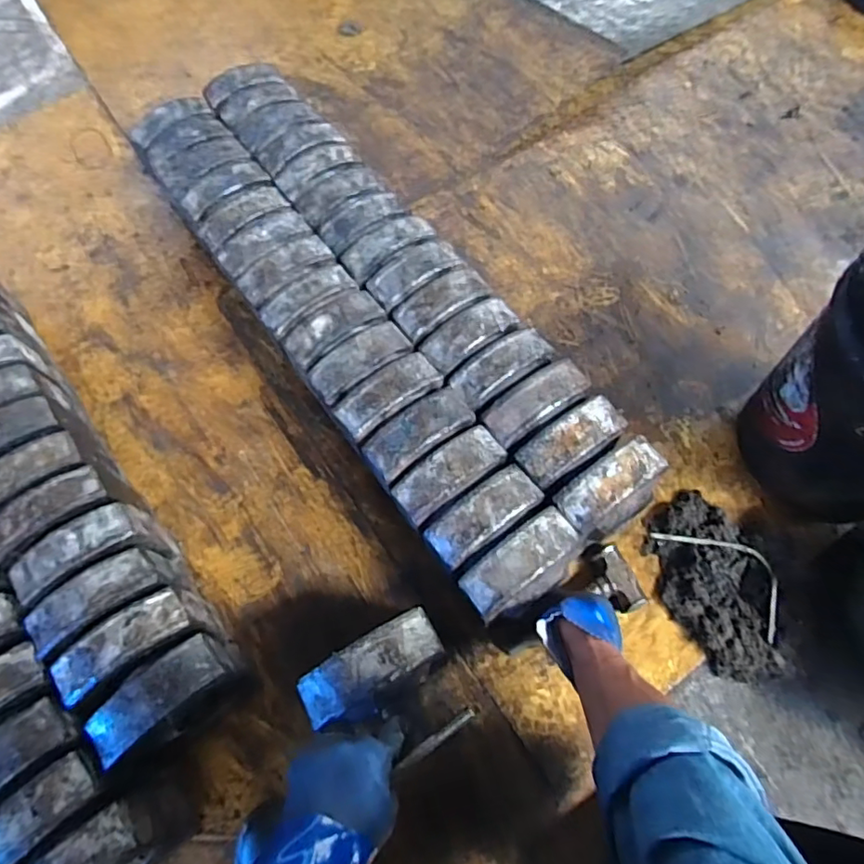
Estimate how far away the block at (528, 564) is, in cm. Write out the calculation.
Endpoints: (472, 604), (574, 529)
True span ≈ 16.2 cm
Apparent span = √((574 − 472)² + (604 − 529)²) = 127 px
Focal length ≈ 550 px
Depth = focal length × true span ÷ apparent span = 550 × 16.2 ÷ 127 = 70.2 cm
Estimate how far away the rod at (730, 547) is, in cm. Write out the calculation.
Endpoints: (649, 532), (774, 643)
True span ≈ 25.2 cm
Apparent span = √((774 − 649)² + (643 − 532)²) = 167 px
Depth = focal length × true span ÷ apparent span = 550 × 25.2 ÷ 167 = 83.0 cm
